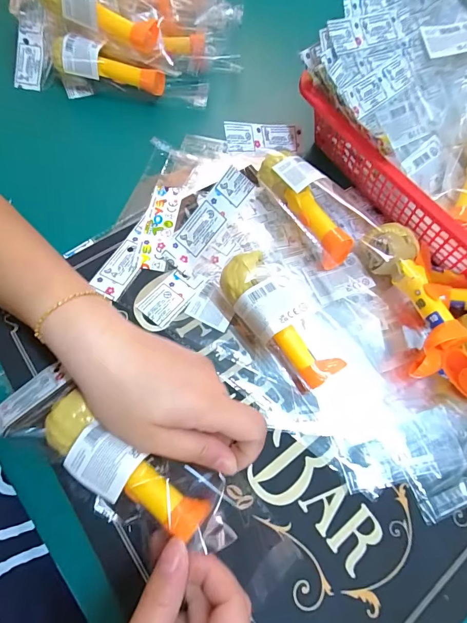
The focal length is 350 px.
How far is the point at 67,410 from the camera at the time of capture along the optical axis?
22.2 cm

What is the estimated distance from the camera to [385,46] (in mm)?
352

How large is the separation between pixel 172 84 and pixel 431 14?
0.295 meters

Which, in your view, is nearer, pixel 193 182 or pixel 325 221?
pixel 325 221

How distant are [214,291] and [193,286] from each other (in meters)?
0.020

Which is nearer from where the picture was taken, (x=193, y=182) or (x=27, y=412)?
(x=27, y=412)

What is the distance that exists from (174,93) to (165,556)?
0.460 metres

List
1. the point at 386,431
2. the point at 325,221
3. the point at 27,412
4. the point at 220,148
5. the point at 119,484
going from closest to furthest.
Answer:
the point at 119,484 → the point at 27,412 → the point at 386,431 → the point at 325,221 → the point at 220,148

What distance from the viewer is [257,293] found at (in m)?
0.268

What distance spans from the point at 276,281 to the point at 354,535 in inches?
7.40

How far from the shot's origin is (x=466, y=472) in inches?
10.40

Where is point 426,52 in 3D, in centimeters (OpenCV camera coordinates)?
(20.2, -27.2, 36.7)

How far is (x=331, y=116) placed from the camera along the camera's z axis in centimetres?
32.8

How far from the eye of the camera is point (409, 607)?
22.9 cm

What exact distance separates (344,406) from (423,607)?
133 mm

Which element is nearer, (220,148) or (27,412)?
(27,412)

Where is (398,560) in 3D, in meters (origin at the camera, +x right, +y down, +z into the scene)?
(0.113, 0.171, 0.240)

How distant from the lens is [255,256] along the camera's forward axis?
286 mm

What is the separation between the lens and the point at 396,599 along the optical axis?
0.231 meters

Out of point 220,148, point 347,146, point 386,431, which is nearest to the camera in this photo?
point 386,431

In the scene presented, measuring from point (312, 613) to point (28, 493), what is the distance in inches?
8.08

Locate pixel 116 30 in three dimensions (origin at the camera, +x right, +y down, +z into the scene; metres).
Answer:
(-0.128, -0.308, 0.385)

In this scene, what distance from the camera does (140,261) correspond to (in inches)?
12.60
